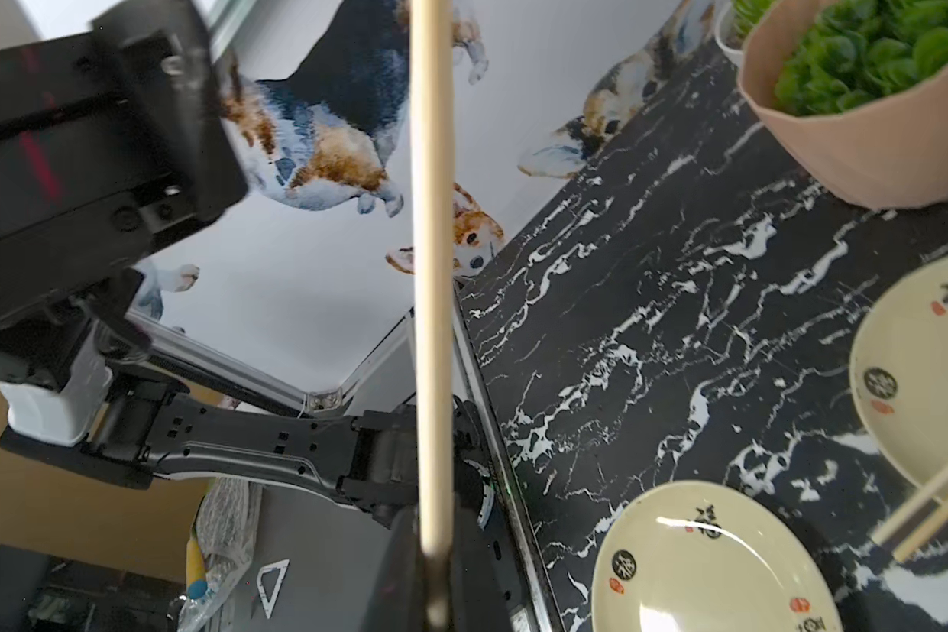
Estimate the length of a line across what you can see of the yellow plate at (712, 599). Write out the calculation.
True size ≈ 14.5 cm
Opposite edges: (593, 588), (827, 588)
Size in pixels = 827 − 593 = 234 px
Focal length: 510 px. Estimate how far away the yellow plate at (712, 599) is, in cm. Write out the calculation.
Depth = focal length × true size / size in pixels = 510 × 14.5 / 234 = 31.6 cm
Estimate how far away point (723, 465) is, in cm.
36.2
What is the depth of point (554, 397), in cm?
50.2
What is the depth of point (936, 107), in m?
0.27
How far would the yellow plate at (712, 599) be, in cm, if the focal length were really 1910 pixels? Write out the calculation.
Depth = focal length × true size / size in pixels = 1910 × 14.5 / 234 = 118.4 cm
